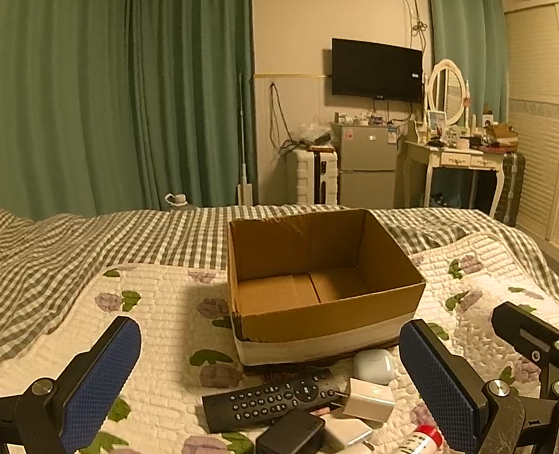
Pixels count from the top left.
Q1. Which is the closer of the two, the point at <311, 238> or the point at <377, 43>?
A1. It looks like the point at <311, 238> is nearer.

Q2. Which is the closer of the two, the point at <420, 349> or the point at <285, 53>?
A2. It looks like the point at <420, 349> is nearer.

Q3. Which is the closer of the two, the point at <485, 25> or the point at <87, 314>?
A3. It looks like the point at <87, 314> is nearer.

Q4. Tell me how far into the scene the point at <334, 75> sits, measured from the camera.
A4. Somewhere near 2.03 m.

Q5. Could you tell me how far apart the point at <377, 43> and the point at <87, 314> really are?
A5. roughly 2.35 m

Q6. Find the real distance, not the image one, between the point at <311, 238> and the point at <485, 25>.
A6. My estimate is 2.83 m.

